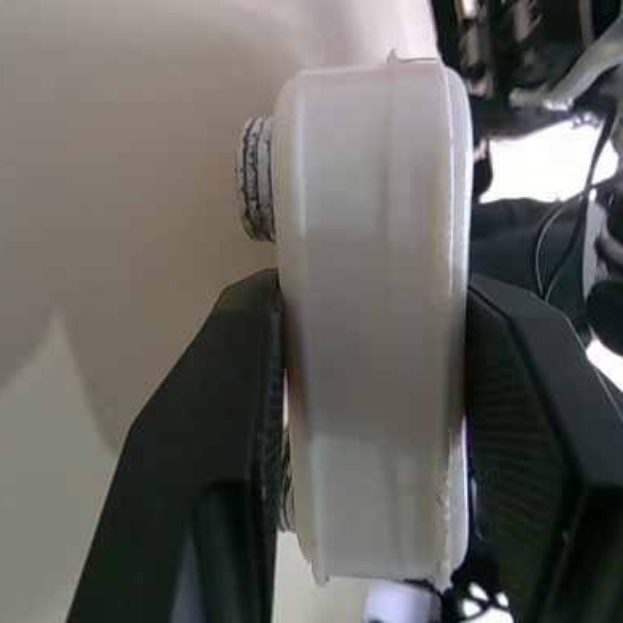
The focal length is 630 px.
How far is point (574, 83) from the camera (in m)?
0.27
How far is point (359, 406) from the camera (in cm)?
8.9
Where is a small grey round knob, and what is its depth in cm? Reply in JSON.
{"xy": [253, 180], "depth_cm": 9.8}
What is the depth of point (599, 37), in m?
0.25
